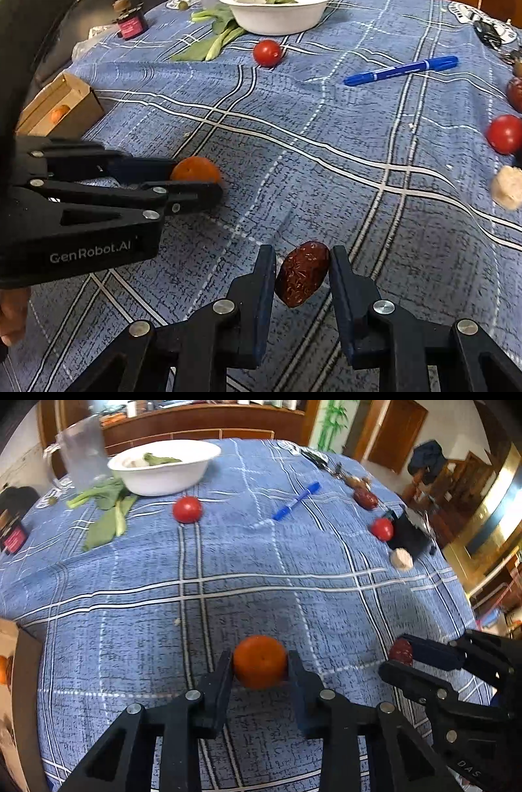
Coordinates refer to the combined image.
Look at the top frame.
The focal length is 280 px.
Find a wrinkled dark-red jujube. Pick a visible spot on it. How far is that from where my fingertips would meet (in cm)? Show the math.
Where the fingertips would meet: pixel (301, 256), depth ≈ 12.9 cm
Wrinkled dark-red jujube: pixel (302, 272), depth ≈ 11.0 cm
Forward = object depth - fingertip depth = 11.0 - 12.9 = -1.9 cm
Right of the fingertips ≈ 0.0 cm
Down from the fingertips ≈ 0.2 cm
Distance = √(forward² + right² + down²) = √((-1.9)² + 0.0² + 0.2²) = 1.9 cm
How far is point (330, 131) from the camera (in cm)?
20.2
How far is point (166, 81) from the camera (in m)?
0.282
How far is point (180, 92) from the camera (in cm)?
26.2
